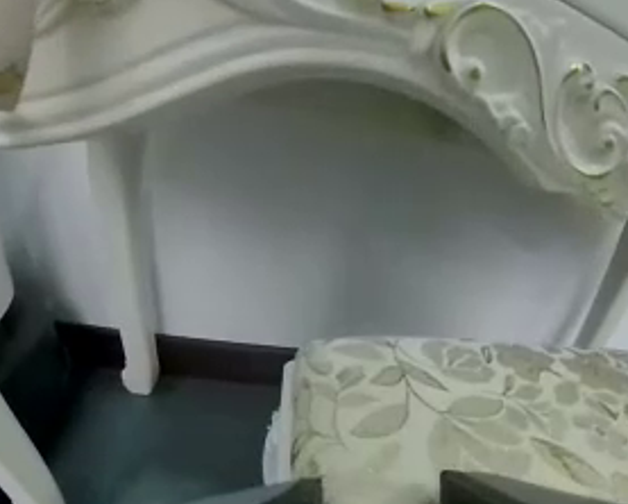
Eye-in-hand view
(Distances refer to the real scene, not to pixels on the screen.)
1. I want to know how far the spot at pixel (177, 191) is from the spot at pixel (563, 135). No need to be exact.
The distance is about 557mm.
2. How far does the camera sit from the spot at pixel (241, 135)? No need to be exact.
The camera is 535mm from the spot at pixel (241, 135).
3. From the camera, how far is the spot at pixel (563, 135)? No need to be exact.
Close to 129mm.
